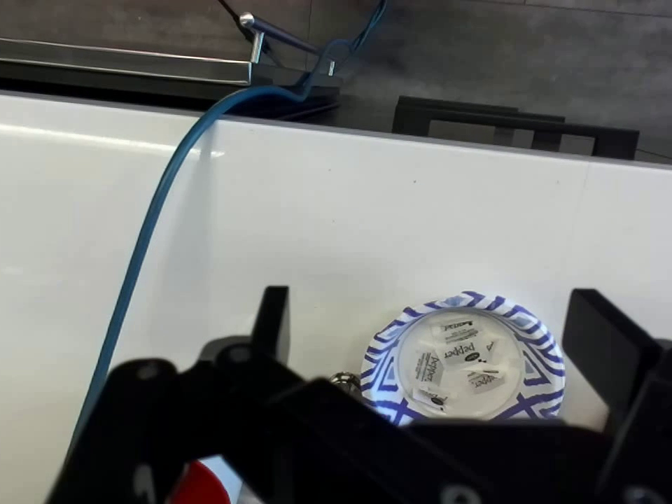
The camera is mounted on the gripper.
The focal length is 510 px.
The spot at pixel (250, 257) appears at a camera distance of 0.415 meters.
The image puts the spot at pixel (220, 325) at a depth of 0.437 meters.
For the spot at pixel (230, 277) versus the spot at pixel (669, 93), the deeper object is the spot at pixel (669, 93).
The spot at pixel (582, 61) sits 1.144 meters from the camera.
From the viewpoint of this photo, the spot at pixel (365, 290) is 0.412 meters away.
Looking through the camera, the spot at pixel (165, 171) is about 0.363 meters away.
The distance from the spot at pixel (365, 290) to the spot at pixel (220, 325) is 0.129 meters.
